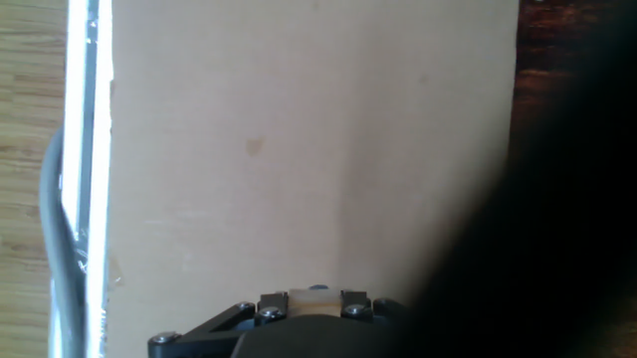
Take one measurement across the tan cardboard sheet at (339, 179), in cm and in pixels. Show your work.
Actual size ~ 27.3 cm
Opposite edges: (111, 179), (483, 179)
Size in the image = 483 - 111 = 372 px
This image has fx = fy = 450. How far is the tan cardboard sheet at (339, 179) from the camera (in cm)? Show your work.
Depth = focal length * actual size / size in the image = 450 * 27.3 / 372 = 33.0 cm
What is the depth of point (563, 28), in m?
0.334
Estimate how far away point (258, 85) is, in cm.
32.8
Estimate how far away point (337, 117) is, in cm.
32.9
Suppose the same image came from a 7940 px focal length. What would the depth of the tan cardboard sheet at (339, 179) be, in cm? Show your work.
Depth = focal length * actual size / size in the image = 7940 * 27.3 / 372 = 582.7 cm
